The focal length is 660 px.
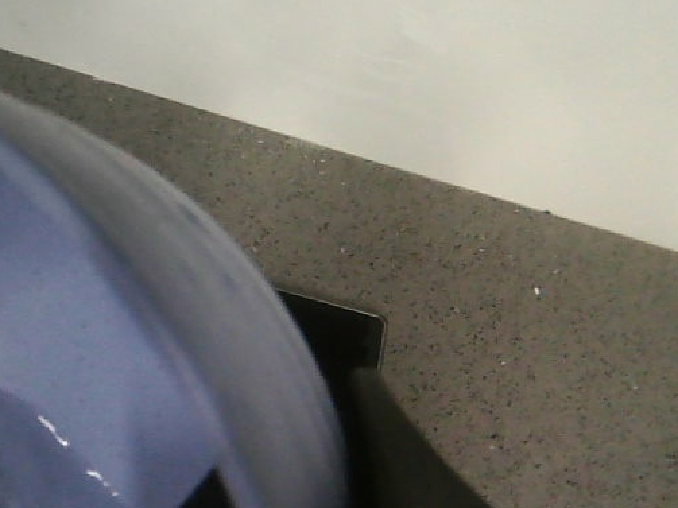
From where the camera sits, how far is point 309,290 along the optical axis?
37.4 cm

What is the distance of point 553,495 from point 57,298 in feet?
0.971

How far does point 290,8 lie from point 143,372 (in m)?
0.235

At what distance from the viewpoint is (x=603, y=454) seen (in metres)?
0.381

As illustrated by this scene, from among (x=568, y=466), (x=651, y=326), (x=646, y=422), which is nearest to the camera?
(x=568, y=466)

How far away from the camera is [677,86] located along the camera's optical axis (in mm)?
362

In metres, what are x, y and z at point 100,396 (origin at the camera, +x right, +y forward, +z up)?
(-0.057, 0.159, -0.034)

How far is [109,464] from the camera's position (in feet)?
0.507

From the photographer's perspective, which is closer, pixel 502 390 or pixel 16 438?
pixel 16 438

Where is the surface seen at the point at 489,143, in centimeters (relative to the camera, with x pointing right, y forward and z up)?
(9.4, 41.4, 6.9)

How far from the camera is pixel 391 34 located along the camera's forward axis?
0.340 metres

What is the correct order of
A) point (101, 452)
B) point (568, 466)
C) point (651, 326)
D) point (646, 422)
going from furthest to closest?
point (651, 326) > point (646, 422) > point (568, 466) > point (101, 452)

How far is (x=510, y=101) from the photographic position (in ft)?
1.244

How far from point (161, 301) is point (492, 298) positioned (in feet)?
1.068

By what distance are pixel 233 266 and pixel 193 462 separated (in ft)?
0.138

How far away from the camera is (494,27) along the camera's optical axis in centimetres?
33.3

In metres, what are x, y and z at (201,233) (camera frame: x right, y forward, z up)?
(-0.029, 0.137, 0.004)

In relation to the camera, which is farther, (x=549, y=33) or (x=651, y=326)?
(x=651, y=326)

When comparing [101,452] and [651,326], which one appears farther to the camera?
[651,326]

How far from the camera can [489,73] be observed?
0.361 meters

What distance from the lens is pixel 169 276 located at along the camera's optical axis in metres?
0.112

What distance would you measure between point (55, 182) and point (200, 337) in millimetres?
61

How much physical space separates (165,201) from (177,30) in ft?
0.784
